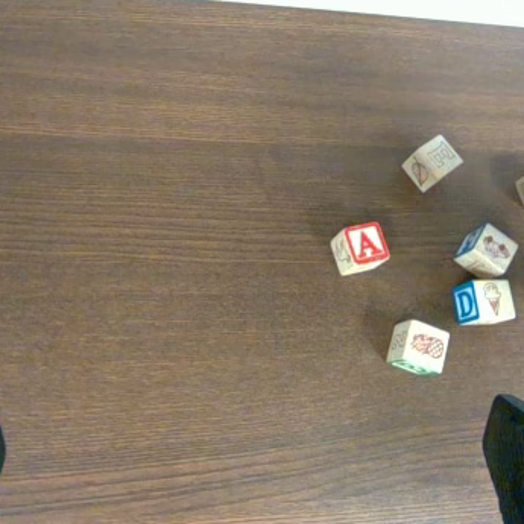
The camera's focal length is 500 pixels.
Prompt: 7 cm wide hole, the pale block at 419,340 pass or not
[1] Yes [2] No
Response: 1

